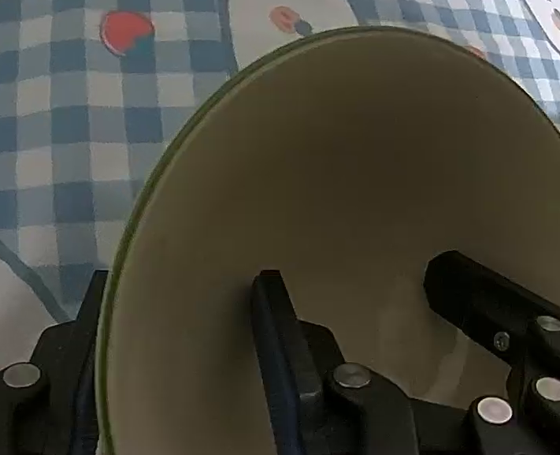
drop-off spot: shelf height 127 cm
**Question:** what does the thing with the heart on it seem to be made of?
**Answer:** it looks like printed cloth or a similar soft sheet.

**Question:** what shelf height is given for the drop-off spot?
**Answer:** 127 cm

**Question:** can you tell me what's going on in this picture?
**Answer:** black gripper fingers are reaching over the edge of a pale, green-rimmed bowl that sits on a blue and white checked cloth.

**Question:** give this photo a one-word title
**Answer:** bowl

**Question:** what is distance of the green bowl at [356, 239] to the camera
**Answer:** 13.2 centimetres

**Question:** Which one is more in the foreground, point [342, 452] or point [90, 217]?
**Answer:** point [342, 452]

**Question:** Is point [363, 244] set back farther from the camera than point [11, 96]? True or false?
**Answer:** false

